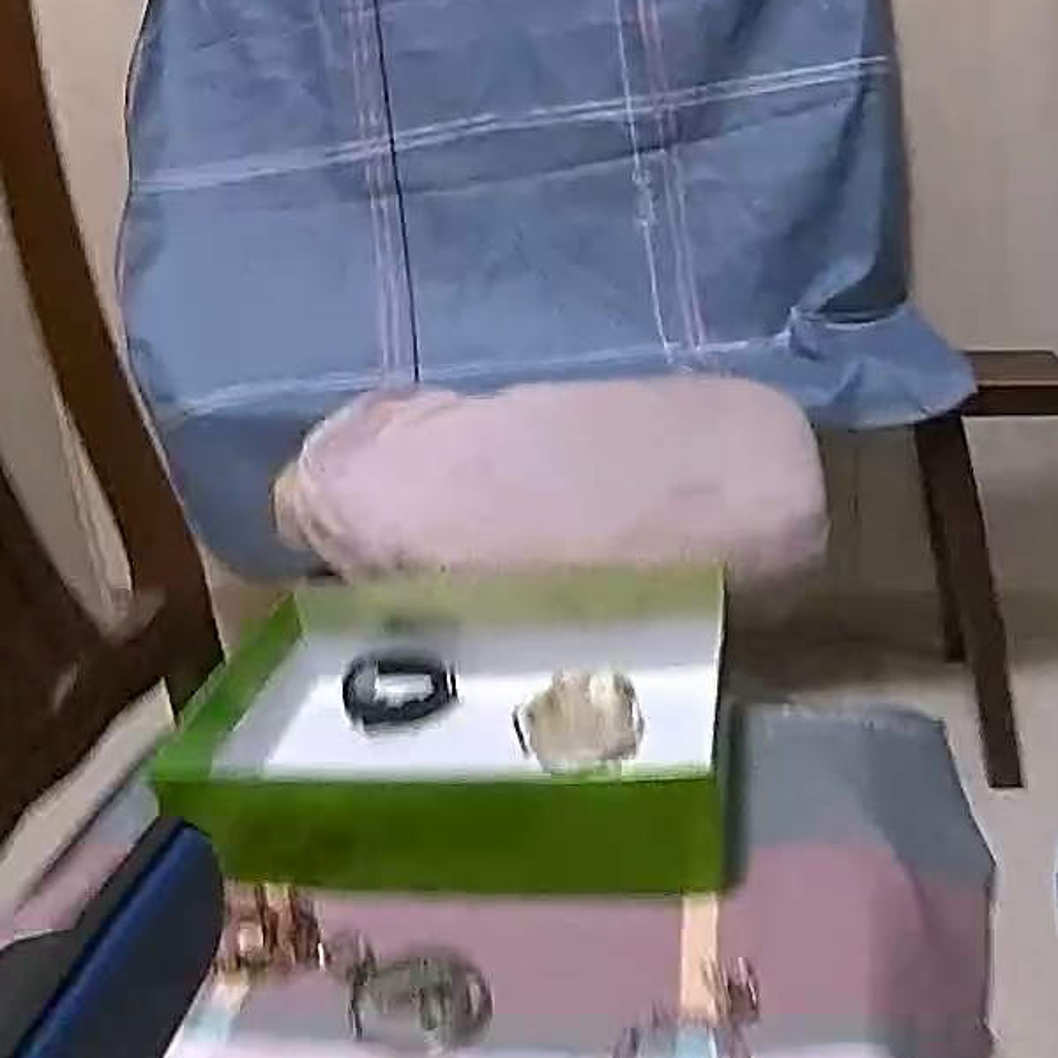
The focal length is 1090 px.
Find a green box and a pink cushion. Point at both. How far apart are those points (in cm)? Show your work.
Green box: pixel (444, 781), depth: about 45.7 cm
Pink cushion: pixel (580, 470), depth: about 78.4 cm
Difference across the image: about 15.4 cm
Depth difference = 78.4 - 45.7 = 32.7 cm
Distance = sqrt(difference across the image^2 + depth difference^2) = sqrt(15.4^2 + 32.7^2) = 36.1 cm
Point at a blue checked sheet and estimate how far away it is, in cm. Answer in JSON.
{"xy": [511, 71], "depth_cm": 119.8}
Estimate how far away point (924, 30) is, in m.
1.163
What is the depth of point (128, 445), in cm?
57.9
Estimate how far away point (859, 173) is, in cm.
119.4
